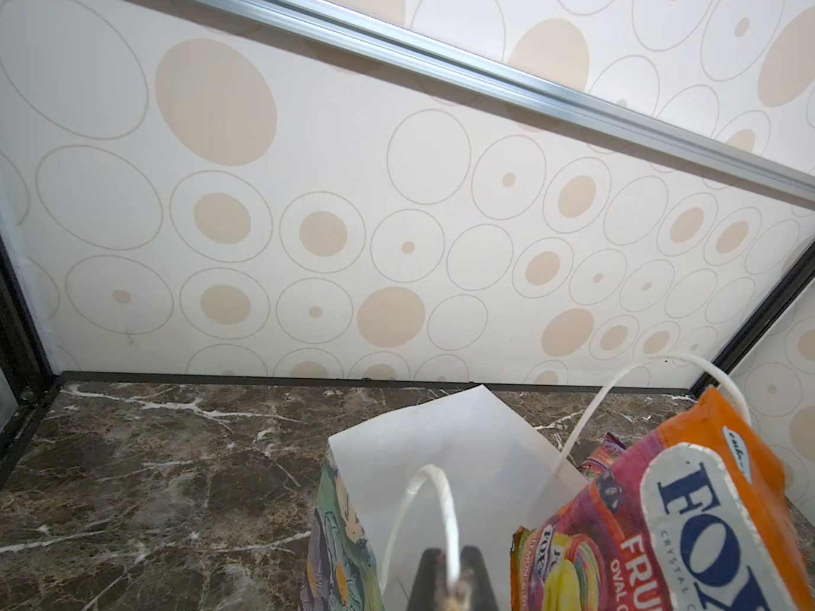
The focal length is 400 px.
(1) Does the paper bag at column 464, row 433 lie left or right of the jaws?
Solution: Right.
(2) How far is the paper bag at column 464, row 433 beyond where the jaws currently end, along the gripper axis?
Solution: Around 14.8 centimeters.
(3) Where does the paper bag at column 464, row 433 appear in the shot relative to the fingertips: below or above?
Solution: Above.
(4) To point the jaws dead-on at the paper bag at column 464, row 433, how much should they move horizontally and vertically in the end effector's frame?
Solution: 1.3 centimeters to the right and 7.9 centimeters down.
